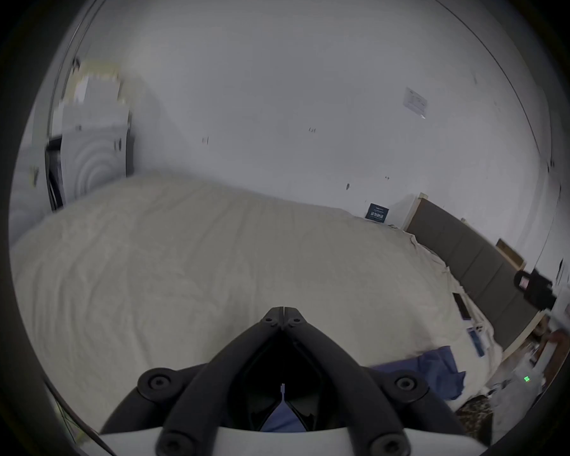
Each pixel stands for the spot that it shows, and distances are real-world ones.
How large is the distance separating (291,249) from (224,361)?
553 millimetres

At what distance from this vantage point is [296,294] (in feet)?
1.432

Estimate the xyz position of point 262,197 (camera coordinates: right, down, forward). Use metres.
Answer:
(-0.132, -0.176, 1.033)

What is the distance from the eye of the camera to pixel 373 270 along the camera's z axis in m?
0.621

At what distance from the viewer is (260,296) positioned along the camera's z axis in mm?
401

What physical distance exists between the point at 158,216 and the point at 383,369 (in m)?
0.824

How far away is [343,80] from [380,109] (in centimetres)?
30.3

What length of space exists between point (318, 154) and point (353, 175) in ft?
0.913

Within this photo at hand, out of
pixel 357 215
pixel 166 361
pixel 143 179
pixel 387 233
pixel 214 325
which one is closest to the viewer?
pixel 166 361

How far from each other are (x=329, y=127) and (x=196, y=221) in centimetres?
93.3

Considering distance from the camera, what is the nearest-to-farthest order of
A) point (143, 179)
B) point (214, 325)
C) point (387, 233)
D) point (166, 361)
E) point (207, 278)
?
point (166, 361)
point (214, 325)
point (207, 278)
point (143, 179)
point (387, 233)

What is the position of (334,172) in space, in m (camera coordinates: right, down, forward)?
(0.326, -0.368, 1.119)

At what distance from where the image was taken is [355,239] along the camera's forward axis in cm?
83.2

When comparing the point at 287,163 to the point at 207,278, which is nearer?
the point at 207,278

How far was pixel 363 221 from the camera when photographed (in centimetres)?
113.0

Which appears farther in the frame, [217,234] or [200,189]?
[200,189]

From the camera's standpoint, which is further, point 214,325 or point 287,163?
point 287,163

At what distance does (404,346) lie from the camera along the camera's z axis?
33.9 centimetres

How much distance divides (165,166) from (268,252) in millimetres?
1077

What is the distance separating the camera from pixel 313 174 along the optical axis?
3.693 ft

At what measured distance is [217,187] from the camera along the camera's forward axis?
0.999 meters

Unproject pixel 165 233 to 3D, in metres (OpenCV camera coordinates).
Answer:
(-0.380, 0.017, 0.490)

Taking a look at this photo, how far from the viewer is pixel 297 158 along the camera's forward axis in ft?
3.537
